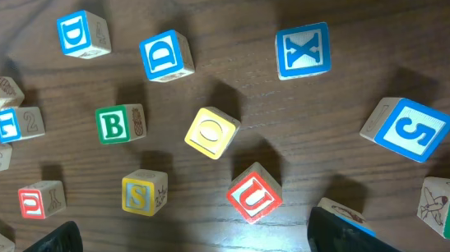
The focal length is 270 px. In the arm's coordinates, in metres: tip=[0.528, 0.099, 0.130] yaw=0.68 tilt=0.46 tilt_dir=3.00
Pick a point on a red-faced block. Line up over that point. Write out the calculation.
Red-faced block: pixel (255, 198)
Going straight down, the gripper lands at: (237, 166)
Offset right in the picture ≈ 0.017 m
Offset up in the picture ≈ -0.016 m
Picture right, in the arm's axes = (cos(yaw), sin(yaw)) = (cos(0.68), sin(0.68)) = (0.778, 0.629)
Picture up, in the arm's axes = (-sin(yaw), cos(yaw)) = (-0.629, 0.778)
Move = offset right × picture right + offset up × picture up = 0.017 × (0.778, 0.629) + (-0.016) × (-0.629, 0.778) = (0.023, -0.002) m
Goal = tip + move = (0.528, 0.099) + (0.023, -0.002) = (0.551, 0.097) m
Length of the move = √(0.023² + (-0.002)²) = 0.023 m
Lined up before the move (within 0.02 m)? 0.023 ≥ 0.02, so no
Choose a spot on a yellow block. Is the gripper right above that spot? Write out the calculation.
Yellow block: pixel (137, 189)
Going straight down, the gripper lands at: (237, 166)
Offset right in the picture ≈ -0.078 m
Offset up in the picture ≈ -0.020 m
Picture right, in the arm's axes = (cos(yaw), sin(yaw)) = (cos(0.68), sin(0.68)) = (0.778, 0.629)
Picture up, in the arm's axes = (-sin(yaw), cos(yaw)) = (-0.629, 0.778)
Move = offset right × picture right + offset up × picture up = -0.078 × (0.778, 0.629) + (-0.020) × (-0.629, 0.778) = (-0.048, -0.065) m
Goal = tip + move = (0.528, 0.099) + (-0.048, -0.065) = (0.480, 0.034) m
Length of the move = √((-0.048)² + (-0.065)²) = 0.081 m
Lined up (within 0.02 m)? 0.081 ≥ 0.02, so no
